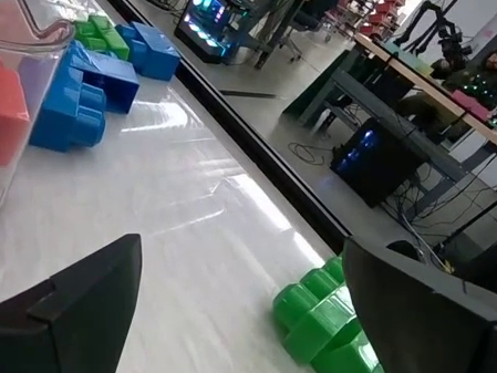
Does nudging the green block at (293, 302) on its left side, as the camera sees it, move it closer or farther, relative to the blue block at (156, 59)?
farther
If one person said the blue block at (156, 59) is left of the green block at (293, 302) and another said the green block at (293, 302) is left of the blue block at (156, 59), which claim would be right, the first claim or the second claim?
the first claim
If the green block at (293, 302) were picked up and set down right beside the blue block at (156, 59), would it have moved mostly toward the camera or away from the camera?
away from the camera
